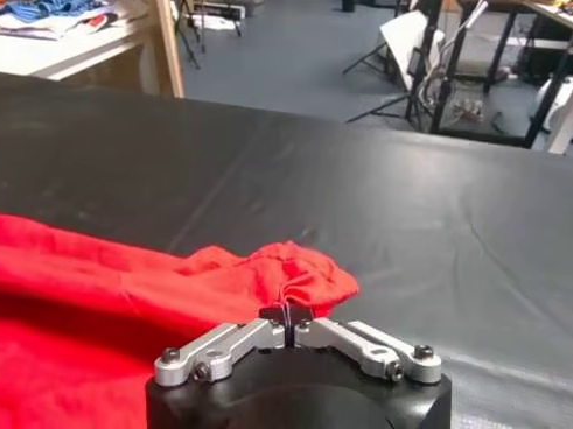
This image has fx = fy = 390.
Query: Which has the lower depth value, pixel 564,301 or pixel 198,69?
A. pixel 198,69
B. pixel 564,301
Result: B. pixel 564,301
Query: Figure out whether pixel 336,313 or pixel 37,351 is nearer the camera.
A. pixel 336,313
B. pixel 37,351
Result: B. pixel 37,351
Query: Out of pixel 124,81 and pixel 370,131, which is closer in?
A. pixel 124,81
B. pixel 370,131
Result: B. pixel 370,131
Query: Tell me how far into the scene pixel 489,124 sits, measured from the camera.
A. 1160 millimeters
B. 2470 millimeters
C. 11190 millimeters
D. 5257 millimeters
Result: B. 2470 millimeters
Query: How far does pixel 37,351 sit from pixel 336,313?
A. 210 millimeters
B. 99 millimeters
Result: A. 210 millimeters
